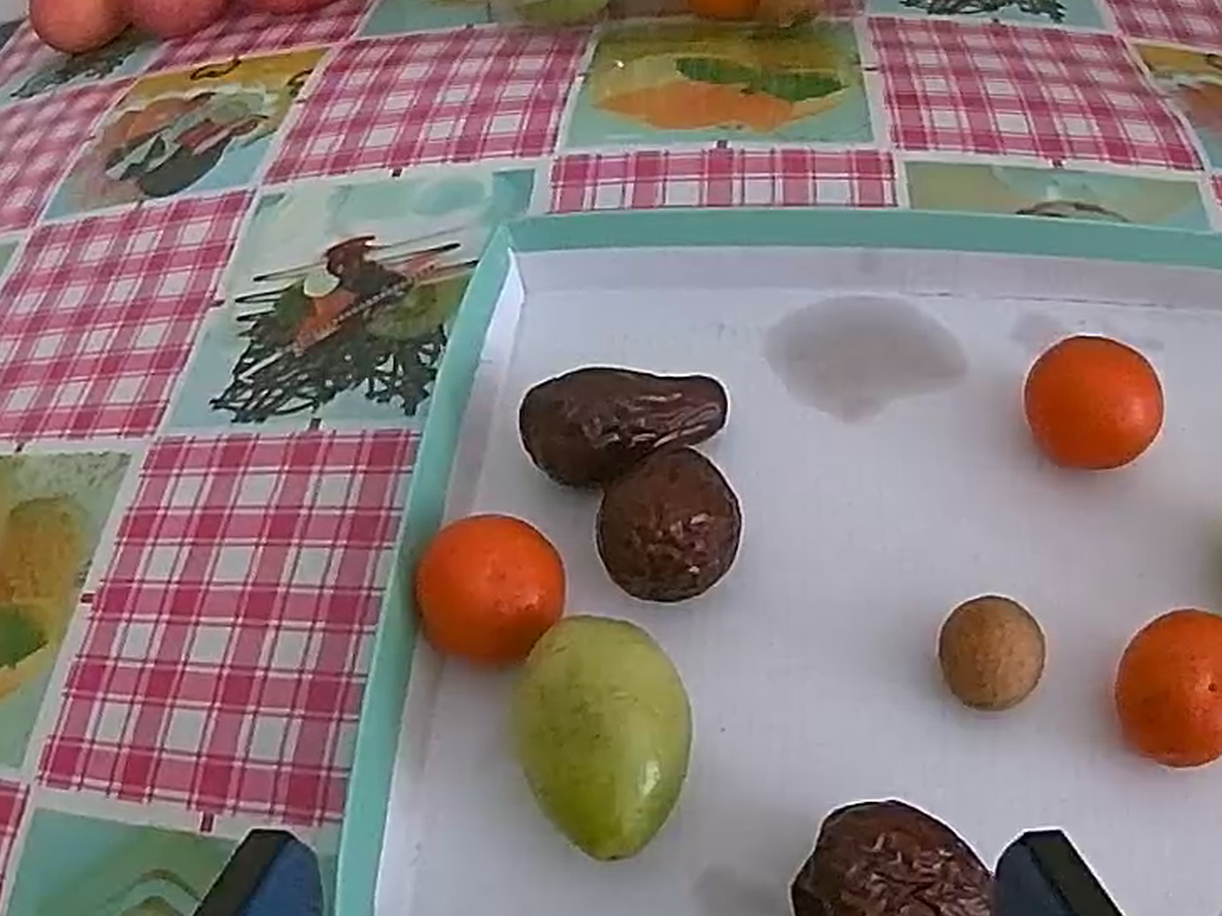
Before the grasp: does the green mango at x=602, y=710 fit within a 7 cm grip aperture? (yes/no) Yes.
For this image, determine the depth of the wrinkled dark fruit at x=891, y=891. Roughly 18.8 cm.
